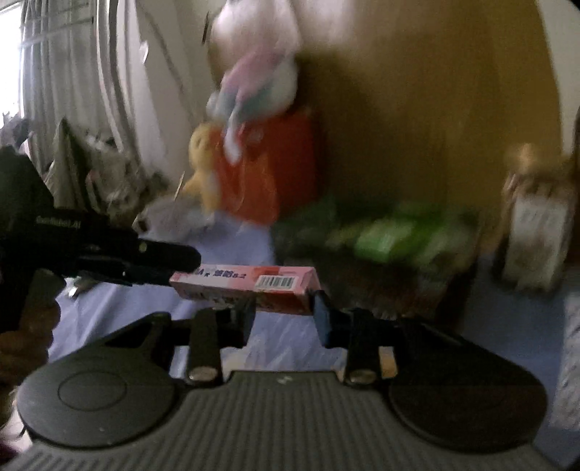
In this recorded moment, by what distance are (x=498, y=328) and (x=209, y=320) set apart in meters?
0.25

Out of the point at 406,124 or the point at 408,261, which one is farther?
the point at 406,124

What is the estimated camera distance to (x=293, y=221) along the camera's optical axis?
313mm

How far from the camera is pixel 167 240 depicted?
53.6cm

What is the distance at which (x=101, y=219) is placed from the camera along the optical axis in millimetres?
123

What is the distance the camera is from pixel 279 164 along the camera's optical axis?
44.2cm

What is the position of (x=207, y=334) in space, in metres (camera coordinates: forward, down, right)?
(0.075, 0.031, -0.022)

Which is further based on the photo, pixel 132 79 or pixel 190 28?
pixel 132 79

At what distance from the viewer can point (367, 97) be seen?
1.228ft

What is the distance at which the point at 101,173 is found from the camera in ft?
2.46

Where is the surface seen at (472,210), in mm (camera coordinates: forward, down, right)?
(319, -31, 275)

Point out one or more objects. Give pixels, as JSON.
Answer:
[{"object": "pink snack box", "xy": [250, 280]}, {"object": "dark open carton", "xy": [381, 249]}]

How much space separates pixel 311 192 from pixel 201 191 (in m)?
0.29

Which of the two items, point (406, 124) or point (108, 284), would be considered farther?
point (108, 284)

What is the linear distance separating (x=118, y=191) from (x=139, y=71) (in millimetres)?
426

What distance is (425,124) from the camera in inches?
12.78

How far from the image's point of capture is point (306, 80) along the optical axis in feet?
1.46

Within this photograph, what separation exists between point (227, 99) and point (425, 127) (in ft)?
1.04
